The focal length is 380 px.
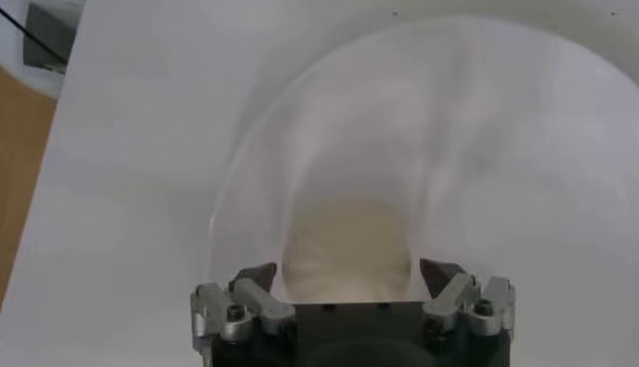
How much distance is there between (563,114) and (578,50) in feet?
0.133

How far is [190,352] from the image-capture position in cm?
25.6

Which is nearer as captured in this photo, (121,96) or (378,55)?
(378,55)

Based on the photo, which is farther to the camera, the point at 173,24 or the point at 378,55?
the point at 173,24

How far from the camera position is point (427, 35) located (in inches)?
9.24

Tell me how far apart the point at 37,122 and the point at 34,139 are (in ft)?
0.149

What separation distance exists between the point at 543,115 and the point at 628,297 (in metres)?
0.135

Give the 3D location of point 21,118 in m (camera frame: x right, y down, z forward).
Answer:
(-0.811, -0.177, 1.084)

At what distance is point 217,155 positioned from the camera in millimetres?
260

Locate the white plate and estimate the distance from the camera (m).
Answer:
(568,189), 0.246 m

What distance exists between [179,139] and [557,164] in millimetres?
254

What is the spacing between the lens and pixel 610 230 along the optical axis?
0.803ft

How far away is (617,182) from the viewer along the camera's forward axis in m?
0.242

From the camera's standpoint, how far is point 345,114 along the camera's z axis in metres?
0.242

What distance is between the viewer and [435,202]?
9.85 inches

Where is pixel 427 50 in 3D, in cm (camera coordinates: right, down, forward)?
(6.8, -8.4, 23.7)

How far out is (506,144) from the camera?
0.812 ft
